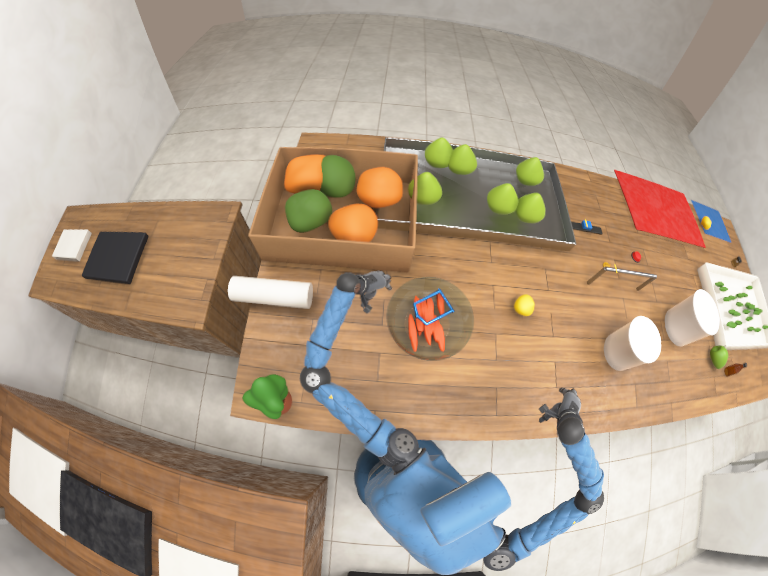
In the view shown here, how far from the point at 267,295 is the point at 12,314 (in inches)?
88.03

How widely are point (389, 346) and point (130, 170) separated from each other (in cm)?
325.5

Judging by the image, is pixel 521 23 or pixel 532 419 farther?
pixel 521 23

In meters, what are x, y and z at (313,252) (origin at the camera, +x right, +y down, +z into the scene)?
(-0.303, -0.152, 1.428)

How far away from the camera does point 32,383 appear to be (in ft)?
5.086

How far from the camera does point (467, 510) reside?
2.088ft

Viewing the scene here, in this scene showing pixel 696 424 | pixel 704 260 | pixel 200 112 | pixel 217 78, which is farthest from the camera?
pixel 217 78

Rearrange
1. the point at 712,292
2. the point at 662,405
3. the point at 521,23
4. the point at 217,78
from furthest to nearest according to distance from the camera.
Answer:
the point at 521,23 > the point at 217,78 > the point at 712,292 > the point at 662,405

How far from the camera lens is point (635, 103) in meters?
4.064

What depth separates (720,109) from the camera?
299.3 cm

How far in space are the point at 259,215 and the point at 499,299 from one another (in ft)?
3.782

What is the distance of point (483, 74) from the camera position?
3.791 metres

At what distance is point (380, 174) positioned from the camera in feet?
4.824

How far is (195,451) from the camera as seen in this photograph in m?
1.796

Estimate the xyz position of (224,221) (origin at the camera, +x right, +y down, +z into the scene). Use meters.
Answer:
(-0.904, -0.377, 1.752)

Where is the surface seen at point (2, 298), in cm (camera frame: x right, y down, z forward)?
(-270.5, 7.4, 128.9)

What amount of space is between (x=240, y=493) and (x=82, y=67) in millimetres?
3351

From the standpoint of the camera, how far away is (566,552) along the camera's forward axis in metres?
1.647

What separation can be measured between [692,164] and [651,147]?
1.055 meters

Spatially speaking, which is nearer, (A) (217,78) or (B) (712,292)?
(B) (712,292)

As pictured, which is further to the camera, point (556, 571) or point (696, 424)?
point (696, 424)

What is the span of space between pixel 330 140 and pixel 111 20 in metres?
2.680

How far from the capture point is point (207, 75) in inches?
144.52
